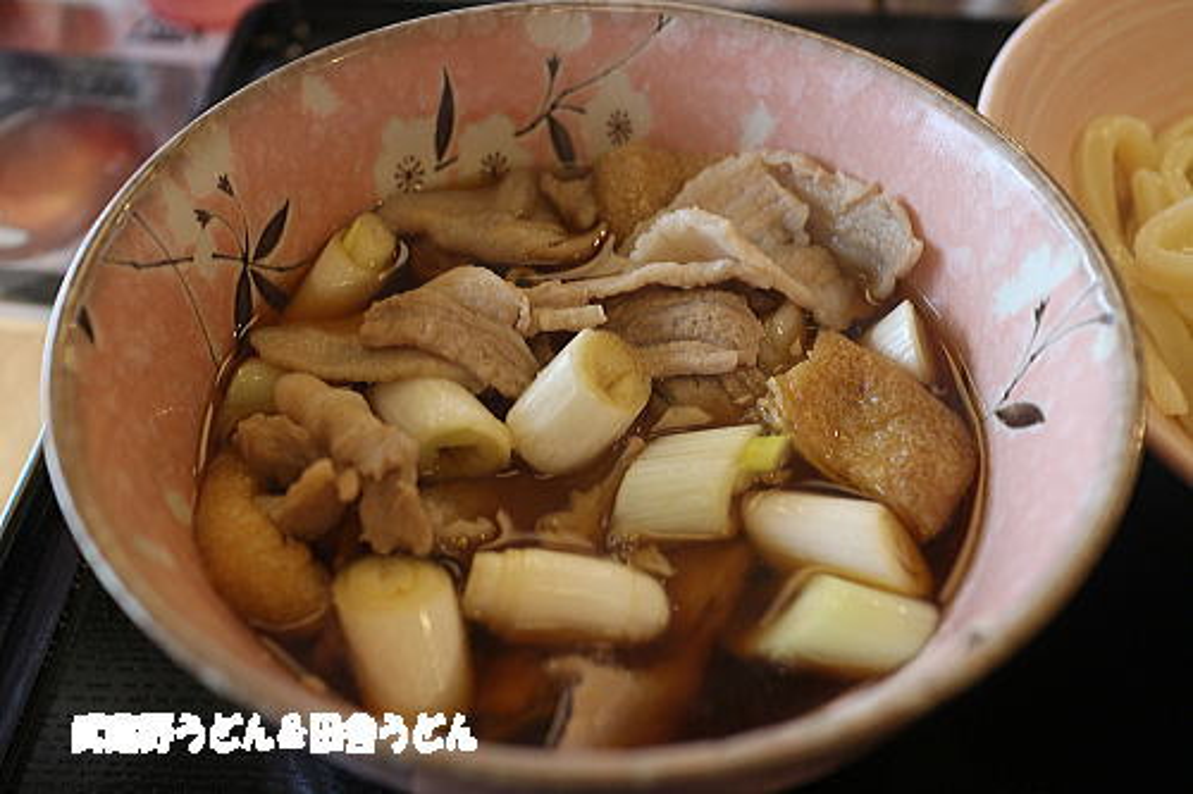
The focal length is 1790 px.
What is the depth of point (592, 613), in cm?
24.8
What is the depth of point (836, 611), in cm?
24.4
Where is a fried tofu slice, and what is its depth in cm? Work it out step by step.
Pixel: (876, 432)
Opposite edges: (795, 366), (960, 499)
Span in the image = sqrt((960 - 795)**2 + (499 - 366)**2) = 212 px
Physical span ~ 3.2 cm
Distance = focal length * physical span / span in the image = 1790 * 3.2 / 212 = 27.0 cm
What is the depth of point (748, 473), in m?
0.27
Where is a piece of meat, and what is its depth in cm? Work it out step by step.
Pixel: (712, 265)
Opposite edges: (528, 289), (852, 289)
Span in the image = 852 - 528 = 324 px
Physical span ~ 5.2 cm
Distance = focal length * physical span / span in the image = 1790 * 5.2 / 324 = 28.7 cm
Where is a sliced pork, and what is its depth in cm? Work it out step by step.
Pixel: (459, 327)
Opposite edges: (375, 304), (538, 363)
Span in the image = sqrt((538 - 375)**2 + (363 - 304)**2) = 173 px
Physical span ~ 2.6 cm
Distance = focal length * physical span / span in the image = 1790 * 2.6 / 173 = 26.9 cm
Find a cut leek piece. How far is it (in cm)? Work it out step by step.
Pixel: (564, 597)
Opposite edges: (466, 587), (669, 611)
Span in the image = sqrt((669 - 466)**2 + (611 - 587)**2) = 204 px
Physical span ~ 2.8 cm
Distance = focal length * physical span / span in the image = 1790 * 2.8 / 204 = 24.6 cm
